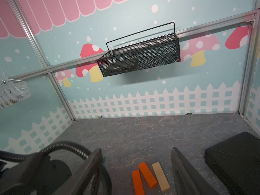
sideways and up-down gripper shift to the pale tan block at x=160, y=177: right 8.4 cm; down 33.3 cm
